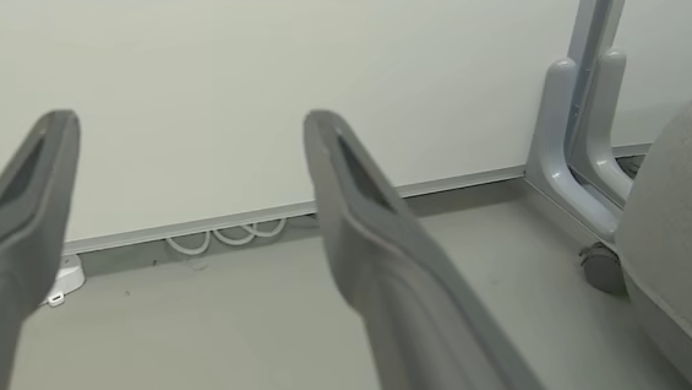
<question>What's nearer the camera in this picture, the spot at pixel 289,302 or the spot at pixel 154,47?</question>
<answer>spot at pixel 154,47</answer>
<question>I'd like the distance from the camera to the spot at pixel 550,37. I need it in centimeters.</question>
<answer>80.7</answer>
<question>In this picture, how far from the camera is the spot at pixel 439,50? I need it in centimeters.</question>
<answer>75.5</answer>
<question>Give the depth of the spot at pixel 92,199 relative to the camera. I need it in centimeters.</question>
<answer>68.6</answer>
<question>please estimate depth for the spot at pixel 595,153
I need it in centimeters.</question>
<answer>95.3</answer>
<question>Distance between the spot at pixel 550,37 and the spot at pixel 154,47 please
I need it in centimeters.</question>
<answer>49.9</answer>
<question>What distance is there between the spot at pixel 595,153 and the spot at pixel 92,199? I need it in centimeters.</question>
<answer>70.4</answer>
